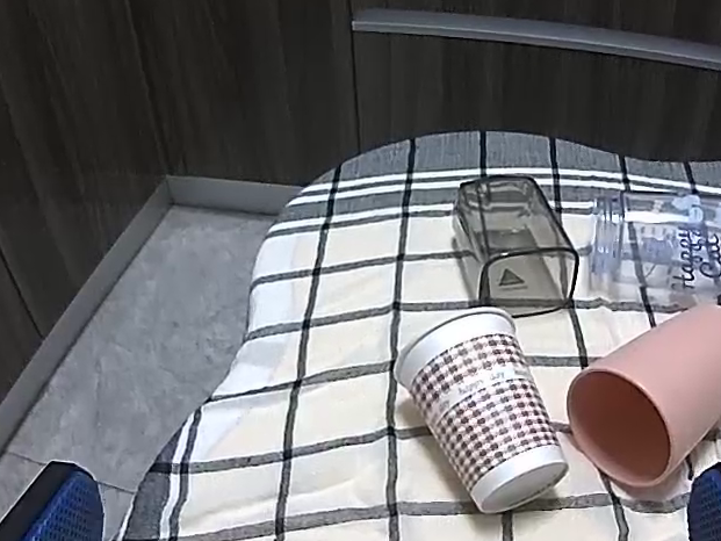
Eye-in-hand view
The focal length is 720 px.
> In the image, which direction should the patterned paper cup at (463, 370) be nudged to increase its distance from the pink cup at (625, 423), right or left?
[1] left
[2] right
1
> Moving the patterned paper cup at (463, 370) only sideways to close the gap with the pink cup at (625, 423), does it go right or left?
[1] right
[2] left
1
